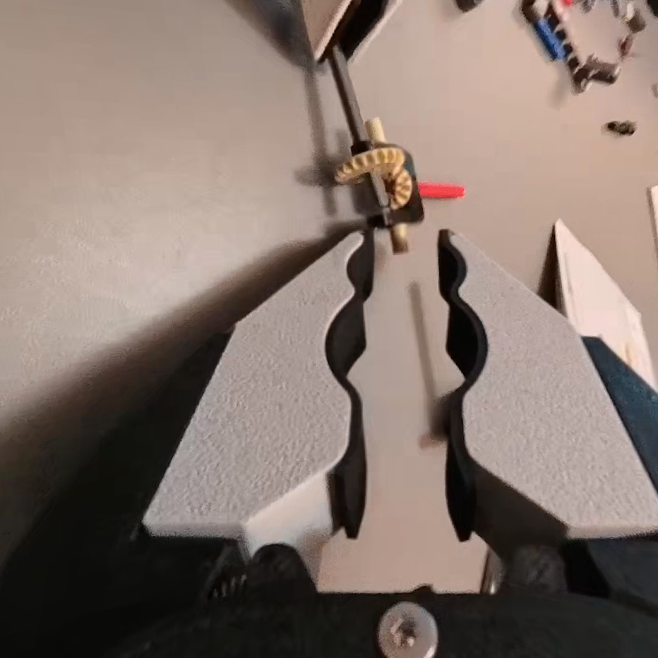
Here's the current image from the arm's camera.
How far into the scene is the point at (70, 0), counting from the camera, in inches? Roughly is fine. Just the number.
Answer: 4
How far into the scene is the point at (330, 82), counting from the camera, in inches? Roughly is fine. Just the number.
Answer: 6
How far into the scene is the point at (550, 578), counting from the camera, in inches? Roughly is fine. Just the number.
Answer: 2
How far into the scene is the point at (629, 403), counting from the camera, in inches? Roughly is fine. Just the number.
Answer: 3
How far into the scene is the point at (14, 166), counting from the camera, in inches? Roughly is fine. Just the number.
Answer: 4
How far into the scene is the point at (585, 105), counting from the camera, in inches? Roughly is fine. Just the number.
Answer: 10
